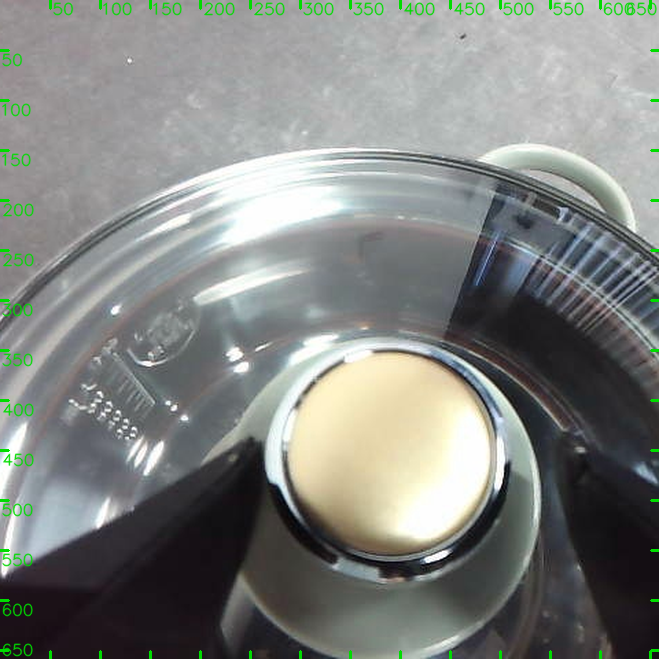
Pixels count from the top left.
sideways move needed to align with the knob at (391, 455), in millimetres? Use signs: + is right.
-3
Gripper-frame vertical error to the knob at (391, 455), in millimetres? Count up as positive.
8
